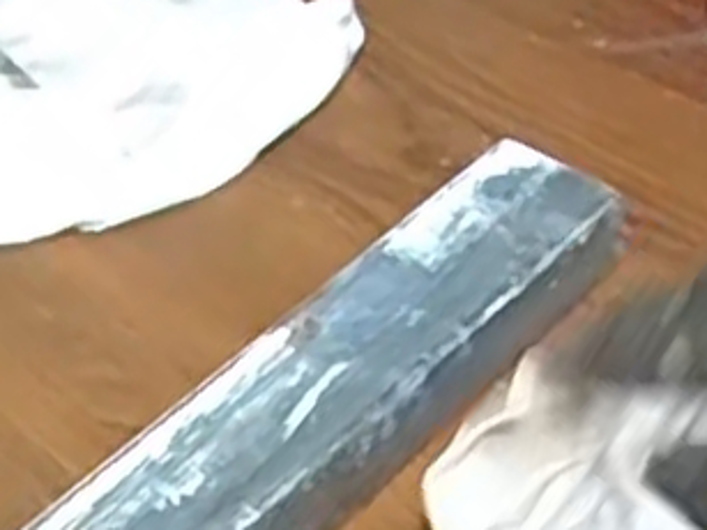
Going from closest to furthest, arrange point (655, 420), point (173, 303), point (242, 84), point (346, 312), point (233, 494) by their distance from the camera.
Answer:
point (655, 420) → point (233, 494) → point (346, 312) → point (173, 303) → point (242, 84)

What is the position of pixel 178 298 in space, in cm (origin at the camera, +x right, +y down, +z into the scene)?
(-6.9, 1.3, 57.5)

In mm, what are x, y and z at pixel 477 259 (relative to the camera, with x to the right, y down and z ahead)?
(45, -2, 524)

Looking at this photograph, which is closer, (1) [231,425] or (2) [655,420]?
(2) [655,420]

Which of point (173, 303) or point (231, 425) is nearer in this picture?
point (231, 425)

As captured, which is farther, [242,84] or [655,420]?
[242,84]

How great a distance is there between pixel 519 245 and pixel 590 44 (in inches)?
7.49

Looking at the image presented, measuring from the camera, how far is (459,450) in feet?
1.389

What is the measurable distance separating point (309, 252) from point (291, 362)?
0.342 ft

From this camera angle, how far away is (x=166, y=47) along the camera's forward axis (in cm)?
63.9

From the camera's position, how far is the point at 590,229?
1.755 ft

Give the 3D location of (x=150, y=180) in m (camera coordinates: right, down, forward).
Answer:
(-0.085, -0.035, 0.611)

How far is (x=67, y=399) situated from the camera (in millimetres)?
541

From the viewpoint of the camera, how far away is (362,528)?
488 mm

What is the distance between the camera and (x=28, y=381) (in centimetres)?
55.0

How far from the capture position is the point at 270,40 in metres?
0.664

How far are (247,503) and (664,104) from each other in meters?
0.295

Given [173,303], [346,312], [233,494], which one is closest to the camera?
[233,494]

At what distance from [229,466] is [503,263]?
4.99 inches

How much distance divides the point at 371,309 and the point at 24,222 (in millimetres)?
177

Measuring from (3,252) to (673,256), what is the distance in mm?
275

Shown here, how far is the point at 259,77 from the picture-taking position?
645 mm

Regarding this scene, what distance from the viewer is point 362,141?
64.6 centimetres
